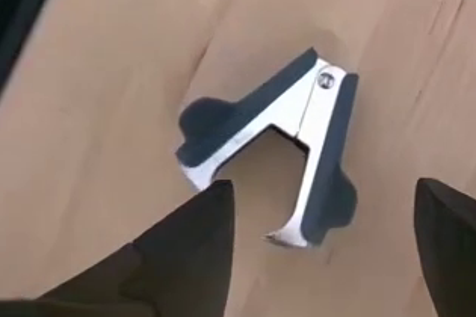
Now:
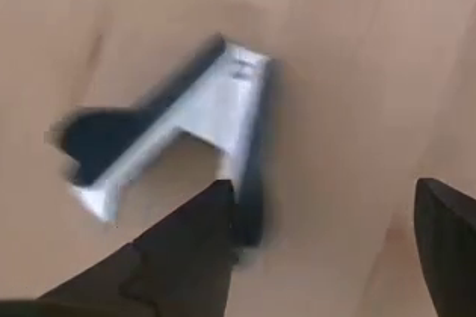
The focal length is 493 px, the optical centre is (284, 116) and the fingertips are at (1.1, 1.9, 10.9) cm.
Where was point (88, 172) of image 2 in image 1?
[195, 155]
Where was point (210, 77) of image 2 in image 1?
[303, 85]
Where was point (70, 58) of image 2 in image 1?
[173, 58]
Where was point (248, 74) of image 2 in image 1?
[334, 86]
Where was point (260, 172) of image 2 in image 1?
[339, 171]
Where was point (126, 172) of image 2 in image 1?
[225, 158]
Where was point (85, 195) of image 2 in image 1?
[189, 174]
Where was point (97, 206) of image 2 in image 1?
[199, 185]
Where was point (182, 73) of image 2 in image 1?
[280, 78]
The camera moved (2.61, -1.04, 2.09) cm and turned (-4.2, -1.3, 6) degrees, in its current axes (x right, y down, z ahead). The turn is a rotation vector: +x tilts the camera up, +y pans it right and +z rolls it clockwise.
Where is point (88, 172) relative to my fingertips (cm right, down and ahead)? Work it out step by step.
Match in image 1: (195, 155)
Lens distortion: small
Without the rotation = (195, 155) rotated by (4.2, 1.3, -6) degrees = (209, 127)
Parallax in x = 209 - 88 = 121 px
Pixels from centre = 209 - 284 = -75 px
Depth = (focal length * move right - pixels from centre * move ahead) / parallax = (493 * 2.61 - (-75) * 2.09) / 121 = (1286.73 - (-156.75)) / 121 = 1443.48 / 121 = 11.9 cm
Right of the camera = (x - centre x) * depth / focal length = (88 - 284) * 11.9 / 493 = -4.7 cm
Down from the camera = (y - centre y) * depth / focal length = (172 - 116) * 11.9 / 493 = 1.4 cm
Offset = (right, down, depth) - fingertips = (-4.7, 1.4, 11.9) - (1.1, 1.9, 10.9) = (-5.8, -0.5, 1.0) cm
Is that point where the fingertips would close? no
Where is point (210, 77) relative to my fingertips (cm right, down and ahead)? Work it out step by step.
Match in image 1: (303, 85)
Lens distortion: small
Without the rotation = (303, 85) rotated by (4.2, 1.3, -6) degrees = (309, 46)
Parallax in x = 309 - 210 = 99 px
Pixels from centre = 309 - 284 = 25 px
Depth = (focal length * move right - pixels from centre * move ahead) / parallax = (493 * 2.61 - 25 * 2.09) / 99 = (1286.73 - 52.25) / 99 = 1234.48 / 99 = 12.5 cm
Right of the camera = (x - centre x) * depth / focal length = (210 - 284) * 12.5 / 493 = -1.9 cm
Down from the camera = (y - centre y) * depth / focal length = (77 - 116) * 12.5 / 493 = -1.0 cm
Offset = (right, down, depth) - fingertips = (-1.9, -1.0, 12.5) - (1.1, 1.9, 10.9) = (-3.0, -2.9, 1.6) cm
Is that point where the fingertips would close? no
